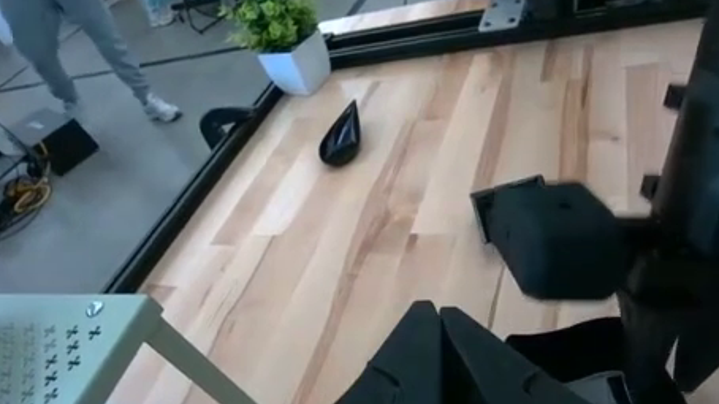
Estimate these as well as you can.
What's the distance from my viewpoint to pixel (672, 298) (m)?
0.198
distance camera pixel (379, 362)
Measure in m.
0.075
Estimate how far pixel (92, 84) lies from pixel (672, 298) in the physical scene. Measure in m.
4.490
Please report the distance between the lens and pixel (208, 11). Measure in m.
4.350
Check which of pixel (271, 118) and pixel (426, 379) is farther from the camera.
pixel (271, 118)
Give the depth of pixel (92, 84) relative to the camera. Measure in m.
4.050
Measure pixel (271, 118) to pixel (517, 206), straight line. Measure in m.
0.539
Give me the depth of pixel (517, 206). Measure in m.
0.208
